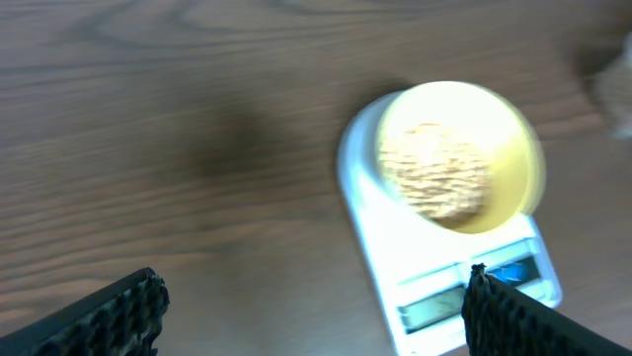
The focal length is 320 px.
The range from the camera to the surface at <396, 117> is 247 mm.
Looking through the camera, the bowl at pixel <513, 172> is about 252 mm away.
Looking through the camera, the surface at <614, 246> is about 318 mm away.
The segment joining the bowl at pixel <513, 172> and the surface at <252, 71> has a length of 258 mm.
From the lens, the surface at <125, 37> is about 325 mm away.
